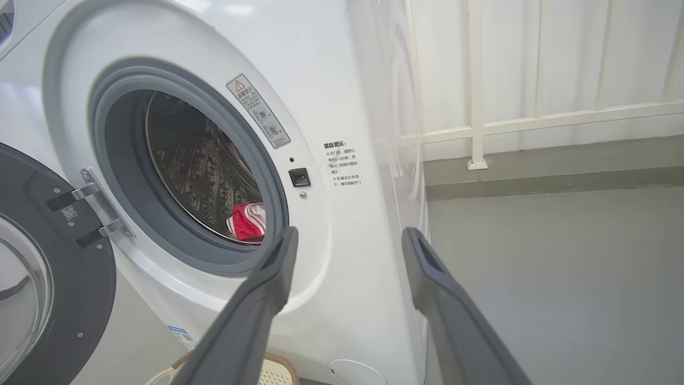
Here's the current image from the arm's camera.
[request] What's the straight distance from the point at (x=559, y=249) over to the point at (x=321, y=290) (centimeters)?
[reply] 64.9 cm
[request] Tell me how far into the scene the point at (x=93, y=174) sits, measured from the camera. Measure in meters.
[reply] 0.411 m
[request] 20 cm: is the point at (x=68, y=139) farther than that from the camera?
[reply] yes
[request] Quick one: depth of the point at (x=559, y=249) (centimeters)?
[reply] 64.3 cm
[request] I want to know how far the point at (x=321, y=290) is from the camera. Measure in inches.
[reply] 13.5 in
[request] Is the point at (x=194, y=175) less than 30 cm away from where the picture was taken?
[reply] no
